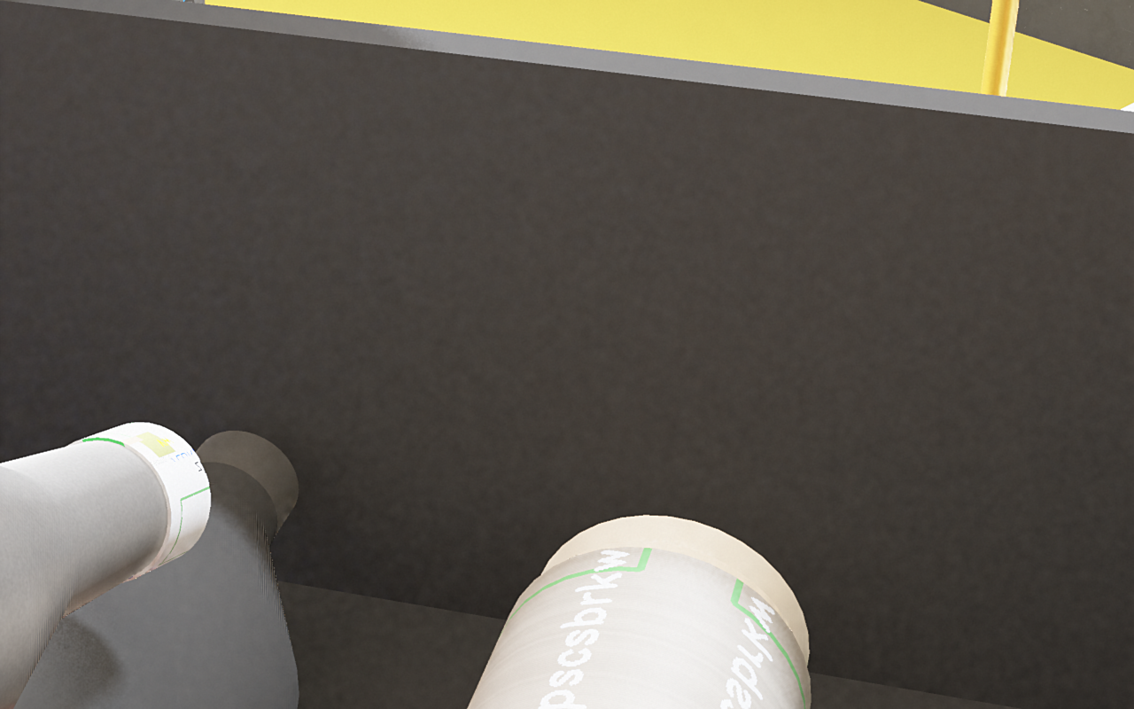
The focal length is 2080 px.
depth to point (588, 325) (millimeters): 529
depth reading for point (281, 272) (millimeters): 544
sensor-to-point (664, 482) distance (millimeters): 547
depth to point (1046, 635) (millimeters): 541
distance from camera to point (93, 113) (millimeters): 534
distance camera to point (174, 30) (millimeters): 517
